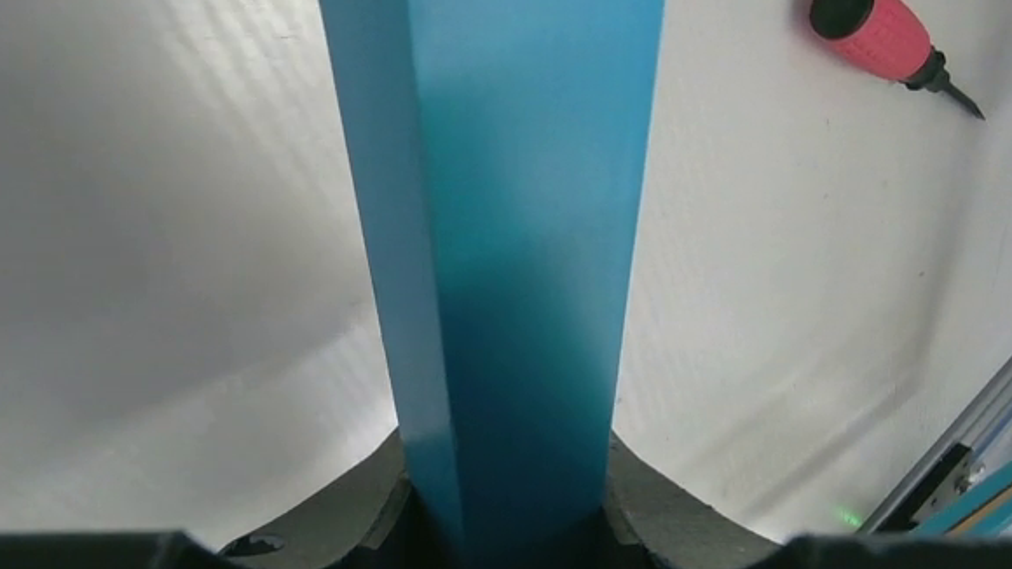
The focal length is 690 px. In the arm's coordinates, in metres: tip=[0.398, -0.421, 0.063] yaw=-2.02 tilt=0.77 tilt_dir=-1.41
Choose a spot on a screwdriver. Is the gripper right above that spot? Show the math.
Screwdriver: at (857, 16)
Where the gripper would land: (415, 343)
Gap right in the image ≈ 0.148 m
Gap up in the image ≈ 0.073 m
Image right, in the arm's axes = (cos(yaw), sin(yaw)) = (cos(-2.02), sin(-2.02)) = (-0.434, -0.901)
Image up, in the arm's axes = (-sin(yaw), cos(yaw)) = (0.901, -0.434)
Move = gap right × image right + gap up × image up = 0.148 × (-0.434, -0.901) + 0.073 × (0.901, -0.434) = (0.002, -0.165) m
Target = tip + move = (0.398, -0.421) + (0.002, -0.165) = (0.400, -0.586) m
Length of the move = √(0.002² + (-0.165)²) = 0.165 m
Lined up (within 0.02 m)? 0.165 ≥ 0.02, so no
